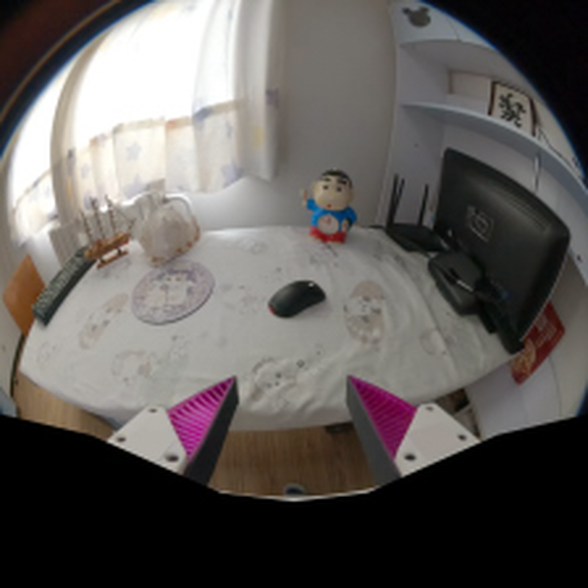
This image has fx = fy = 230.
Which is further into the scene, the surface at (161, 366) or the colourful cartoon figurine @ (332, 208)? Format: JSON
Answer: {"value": "colourful cartoon figurine @ (332, 208)"}
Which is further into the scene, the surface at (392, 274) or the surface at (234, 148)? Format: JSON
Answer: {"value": "surface at (234, 148)"}
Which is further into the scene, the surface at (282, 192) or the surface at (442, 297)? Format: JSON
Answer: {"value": "surface at (282, 192)"}
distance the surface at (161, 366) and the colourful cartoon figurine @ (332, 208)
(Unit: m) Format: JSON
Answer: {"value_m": 0.558}
